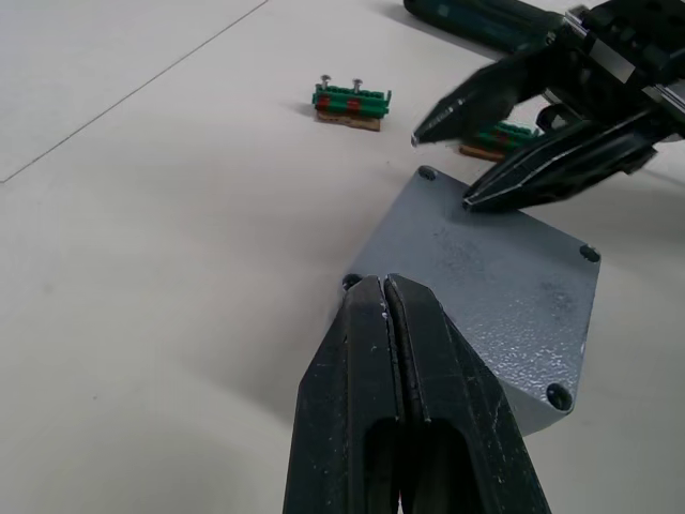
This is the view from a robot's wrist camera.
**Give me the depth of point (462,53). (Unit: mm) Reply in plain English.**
Measured from the camera, point (462,53) is 359 mm away.

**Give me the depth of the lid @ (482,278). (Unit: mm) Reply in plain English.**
Measured from the camera, the lid @ (482,278) is 138 mm away.

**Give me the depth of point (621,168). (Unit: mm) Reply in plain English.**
Measured from the camera, point (621,168) is 157 mm away.

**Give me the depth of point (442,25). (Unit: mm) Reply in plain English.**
Measured from the camera, point (442,25) is 369 mm away.

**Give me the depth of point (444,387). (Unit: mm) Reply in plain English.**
Measured from the camera, point (444,387) is 60 mm away.

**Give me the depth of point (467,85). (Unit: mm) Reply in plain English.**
Measured from the camera, point (467,85) is 167 mm away.

